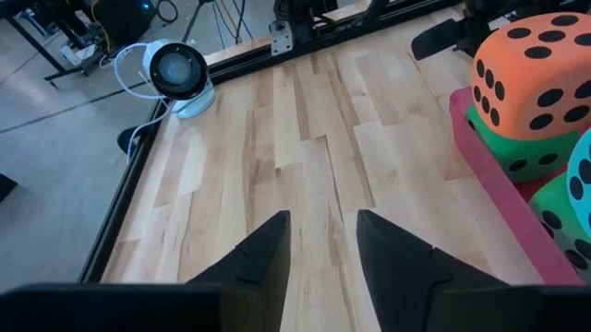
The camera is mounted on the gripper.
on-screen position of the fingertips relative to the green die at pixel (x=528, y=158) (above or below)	below
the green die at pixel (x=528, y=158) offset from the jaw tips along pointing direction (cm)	16.6
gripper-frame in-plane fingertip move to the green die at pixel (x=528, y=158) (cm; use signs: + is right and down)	(20.3, 2.9)
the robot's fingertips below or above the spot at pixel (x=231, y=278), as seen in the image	above
